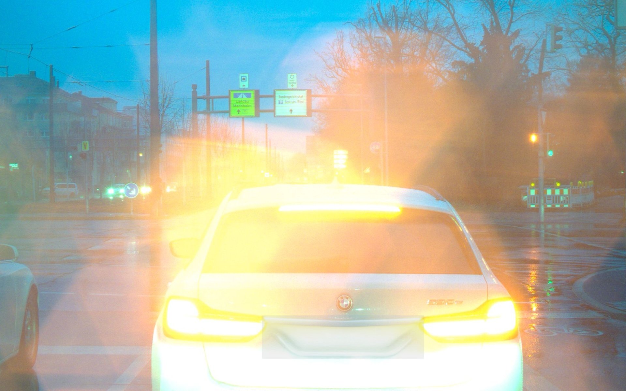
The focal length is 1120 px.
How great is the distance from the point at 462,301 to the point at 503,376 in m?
0.37

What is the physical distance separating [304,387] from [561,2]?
42.0 feet

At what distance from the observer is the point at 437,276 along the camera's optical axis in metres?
4.88

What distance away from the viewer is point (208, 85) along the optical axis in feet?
227

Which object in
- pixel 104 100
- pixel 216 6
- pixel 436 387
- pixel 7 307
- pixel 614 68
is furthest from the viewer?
pixel 216 6

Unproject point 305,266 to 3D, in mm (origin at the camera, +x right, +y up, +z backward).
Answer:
(-25, -326, -4889)

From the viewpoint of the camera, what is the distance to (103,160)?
44559 mm

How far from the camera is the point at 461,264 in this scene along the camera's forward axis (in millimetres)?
4930

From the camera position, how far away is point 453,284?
4.93m

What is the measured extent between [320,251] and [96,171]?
44.9 metres

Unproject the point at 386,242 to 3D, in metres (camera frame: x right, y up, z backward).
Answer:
(0.33, -0.22, -4.92)

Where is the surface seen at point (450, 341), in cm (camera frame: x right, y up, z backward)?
(62, -66, -492)

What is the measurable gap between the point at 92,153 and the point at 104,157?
537mm

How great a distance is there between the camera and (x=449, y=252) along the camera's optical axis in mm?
4869

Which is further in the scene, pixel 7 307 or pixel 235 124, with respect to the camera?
pixel 235 124

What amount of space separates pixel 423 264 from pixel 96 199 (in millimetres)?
45011

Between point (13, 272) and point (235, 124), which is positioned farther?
point (235, 124)

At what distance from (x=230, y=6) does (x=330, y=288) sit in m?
65.0

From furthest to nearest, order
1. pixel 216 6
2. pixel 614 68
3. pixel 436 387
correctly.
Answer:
pixel 216 6 > pixel 614 68 > pixel 436 387

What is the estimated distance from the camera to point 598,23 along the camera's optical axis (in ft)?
54.1

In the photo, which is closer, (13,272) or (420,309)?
(420,309)

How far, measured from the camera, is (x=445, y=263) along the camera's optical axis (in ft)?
16.0

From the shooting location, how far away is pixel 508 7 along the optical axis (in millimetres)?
16711
